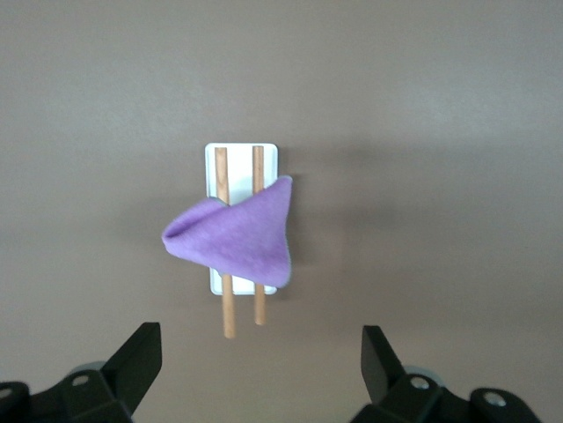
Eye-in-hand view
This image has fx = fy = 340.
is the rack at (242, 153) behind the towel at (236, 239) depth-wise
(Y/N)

Y

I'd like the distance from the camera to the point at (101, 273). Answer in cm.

54.0 cm

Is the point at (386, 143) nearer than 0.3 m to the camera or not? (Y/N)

N

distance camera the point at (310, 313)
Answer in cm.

57.6 cm

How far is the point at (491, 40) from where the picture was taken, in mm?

493 mm

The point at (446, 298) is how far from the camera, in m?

0.583 m

